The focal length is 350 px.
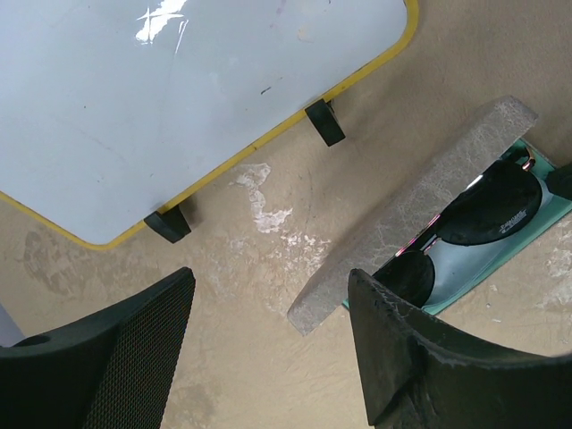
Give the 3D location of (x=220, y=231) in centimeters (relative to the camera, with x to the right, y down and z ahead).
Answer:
(-5.9, 1.1, 29.2)

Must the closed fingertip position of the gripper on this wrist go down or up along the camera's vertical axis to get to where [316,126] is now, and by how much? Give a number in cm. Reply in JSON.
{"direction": "up", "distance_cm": 8.1}

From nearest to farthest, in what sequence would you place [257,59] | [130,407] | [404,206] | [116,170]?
[130,407] → [404,206] → [257,59] → [116,170]

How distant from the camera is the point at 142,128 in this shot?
0.729 ft

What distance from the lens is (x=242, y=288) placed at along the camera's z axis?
300 millimetres

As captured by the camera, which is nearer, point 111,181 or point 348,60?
point 348,60

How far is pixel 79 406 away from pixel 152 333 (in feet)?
0.12

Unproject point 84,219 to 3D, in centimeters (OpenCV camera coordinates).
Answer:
(-16.0, 0.1, 26.8)

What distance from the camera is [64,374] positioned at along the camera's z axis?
61 millimetres

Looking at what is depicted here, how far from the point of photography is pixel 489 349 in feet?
0.23

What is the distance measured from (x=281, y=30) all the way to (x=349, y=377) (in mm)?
266

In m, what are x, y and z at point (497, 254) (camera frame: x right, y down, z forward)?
(0.138, 0.024, 0.229)

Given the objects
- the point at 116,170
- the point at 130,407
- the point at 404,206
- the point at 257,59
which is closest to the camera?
the point at 130,407

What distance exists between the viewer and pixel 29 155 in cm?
23.0

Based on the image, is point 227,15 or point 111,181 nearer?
point 227,15

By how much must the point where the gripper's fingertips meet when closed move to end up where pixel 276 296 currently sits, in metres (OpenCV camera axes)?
(-0.003, 0.041, 0.145)

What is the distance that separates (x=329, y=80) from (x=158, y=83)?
0.10 meters

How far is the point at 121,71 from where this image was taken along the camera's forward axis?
198mm

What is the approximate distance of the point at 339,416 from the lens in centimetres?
30.7

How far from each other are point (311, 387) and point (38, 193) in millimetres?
269

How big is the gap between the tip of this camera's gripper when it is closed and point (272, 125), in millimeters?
115

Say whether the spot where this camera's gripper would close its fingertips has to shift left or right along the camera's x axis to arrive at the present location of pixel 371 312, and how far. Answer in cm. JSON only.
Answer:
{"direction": "right", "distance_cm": 3.4}

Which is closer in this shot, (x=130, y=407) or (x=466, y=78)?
(x=130, y=407)

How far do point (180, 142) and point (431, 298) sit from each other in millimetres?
203

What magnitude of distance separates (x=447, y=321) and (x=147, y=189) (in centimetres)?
24.3

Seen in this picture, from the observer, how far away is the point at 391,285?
23.4 centimetres

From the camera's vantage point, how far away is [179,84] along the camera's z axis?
0.673ft
